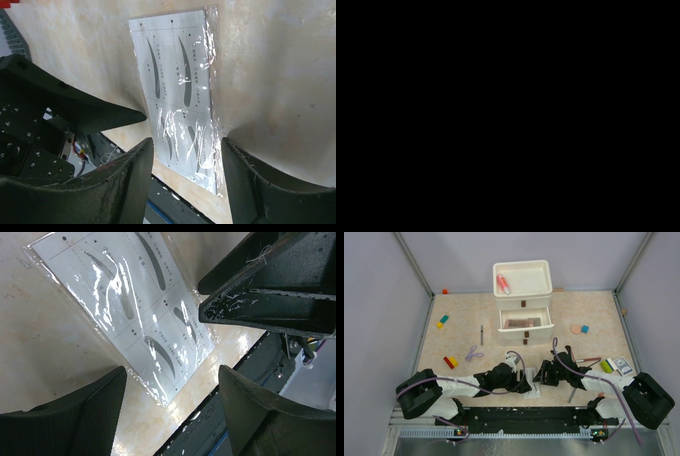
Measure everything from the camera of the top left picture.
What's the camera's distance to the card at (182,84)? A rough figure will do.
Answer:
6 in
With a tolerance of 2 in, is the gripper pointed at the card at (182,84)? True or false?
Answer:
true
